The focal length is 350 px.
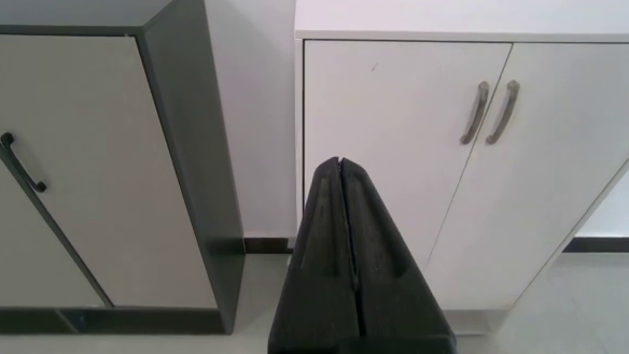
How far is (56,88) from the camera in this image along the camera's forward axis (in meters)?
0.391

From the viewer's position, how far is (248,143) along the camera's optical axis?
732mm

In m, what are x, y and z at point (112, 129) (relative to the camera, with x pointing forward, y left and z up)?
(0.427, 0.247, 0.058)

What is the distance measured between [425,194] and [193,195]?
1.117 feet

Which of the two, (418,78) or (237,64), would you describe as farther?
(237,64)

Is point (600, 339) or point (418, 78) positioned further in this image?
point (600, 339)

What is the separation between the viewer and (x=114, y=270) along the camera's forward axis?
1.990 feet

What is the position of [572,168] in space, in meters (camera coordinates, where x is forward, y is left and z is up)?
(0.483, -0.356, 0.012)

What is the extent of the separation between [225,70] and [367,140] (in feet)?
1.091

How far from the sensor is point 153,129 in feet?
1.412

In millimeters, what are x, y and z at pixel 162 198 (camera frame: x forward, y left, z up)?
(503, 220, -31)

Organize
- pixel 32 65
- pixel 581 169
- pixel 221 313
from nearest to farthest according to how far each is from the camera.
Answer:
pixel 32 65 < pixel 581 169 < pixel 221 313

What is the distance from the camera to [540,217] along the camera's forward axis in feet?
1.791

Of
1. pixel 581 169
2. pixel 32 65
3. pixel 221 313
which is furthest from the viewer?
pixel 221 313

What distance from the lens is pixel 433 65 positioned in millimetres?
383

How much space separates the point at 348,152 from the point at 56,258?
522 mm

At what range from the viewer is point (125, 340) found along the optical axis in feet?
2.451

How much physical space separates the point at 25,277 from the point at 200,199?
0.366m

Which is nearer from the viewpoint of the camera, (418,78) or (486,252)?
(418,78)

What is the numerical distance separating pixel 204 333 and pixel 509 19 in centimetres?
78.9

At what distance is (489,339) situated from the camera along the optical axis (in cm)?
79.3

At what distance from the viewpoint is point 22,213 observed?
0.512 metres

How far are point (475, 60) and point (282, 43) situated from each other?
337 millimetres
